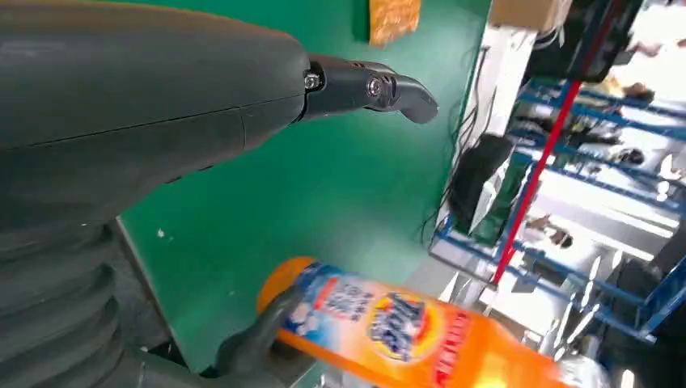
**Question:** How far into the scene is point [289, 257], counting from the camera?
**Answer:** 54.1 cm

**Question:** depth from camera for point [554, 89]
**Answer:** 226.3 cm

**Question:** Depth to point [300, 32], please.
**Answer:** 37.7 cm

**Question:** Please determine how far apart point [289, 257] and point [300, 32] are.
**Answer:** 32.2 cm

